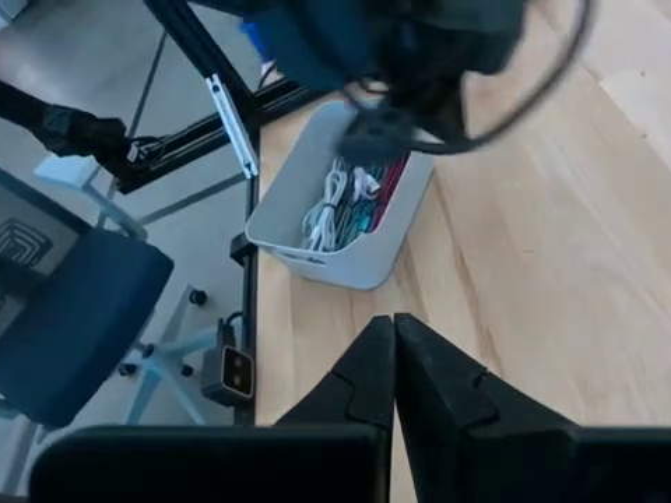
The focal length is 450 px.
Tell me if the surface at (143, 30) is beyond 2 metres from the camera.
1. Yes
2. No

1

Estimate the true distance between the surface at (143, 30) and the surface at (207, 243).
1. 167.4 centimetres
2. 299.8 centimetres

2

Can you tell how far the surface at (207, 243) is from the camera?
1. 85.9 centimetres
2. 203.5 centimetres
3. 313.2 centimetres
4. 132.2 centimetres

2

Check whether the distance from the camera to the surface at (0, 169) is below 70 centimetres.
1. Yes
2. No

2

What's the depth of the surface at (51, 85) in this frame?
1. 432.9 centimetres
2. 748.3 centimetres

1

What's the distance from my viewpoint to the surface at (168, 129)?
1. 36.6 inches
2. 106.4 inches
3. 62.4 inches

2

